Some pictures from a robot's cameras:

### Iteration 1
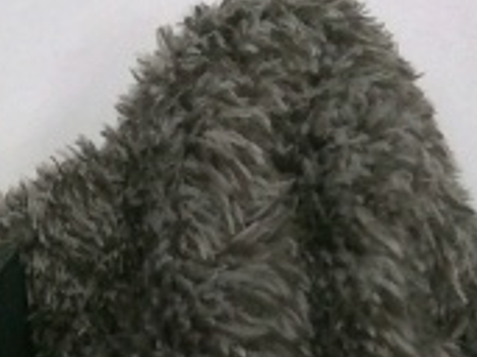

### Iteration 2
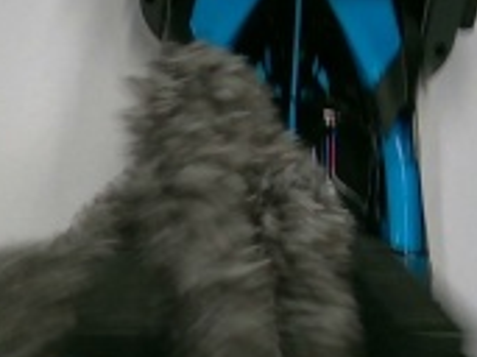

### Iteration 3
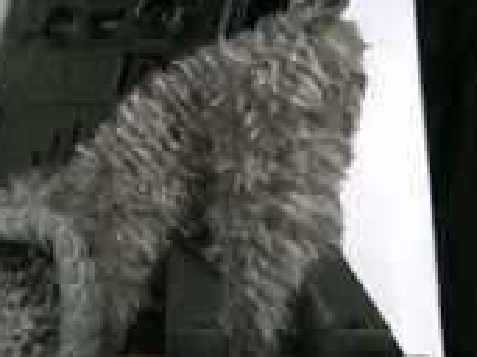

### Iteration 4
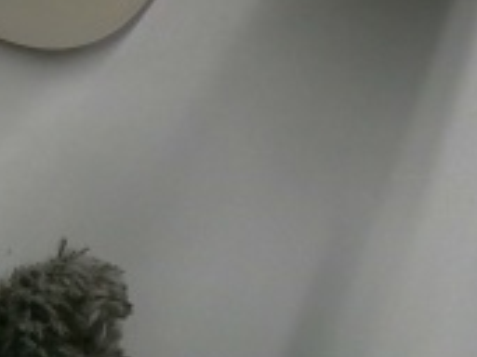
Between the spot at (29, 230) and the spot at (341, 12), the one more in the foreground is the spot at (29, 230).
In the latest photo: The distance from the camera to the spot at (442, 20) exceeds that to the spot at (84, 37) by 3.7 cm.
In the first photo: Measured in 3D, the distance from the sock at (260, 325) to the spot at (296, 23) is 5.1 cm.
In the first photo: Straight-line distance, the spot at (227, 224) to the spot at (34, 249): 3.2 cm.
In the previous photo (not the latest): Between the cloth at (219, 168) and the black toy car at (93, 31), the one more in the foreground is the cloth.
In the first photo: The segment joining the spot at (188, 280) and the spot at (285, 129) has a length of 2.9 cm.
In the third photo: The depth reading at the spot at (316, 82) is 9.5 cm.
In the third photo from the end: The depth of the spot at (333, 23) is 15.8 cm.
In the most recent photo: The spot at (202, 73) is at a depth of 20.0 cm.
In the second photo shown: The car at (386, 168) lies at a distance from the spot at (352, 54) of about 3.4 cm.
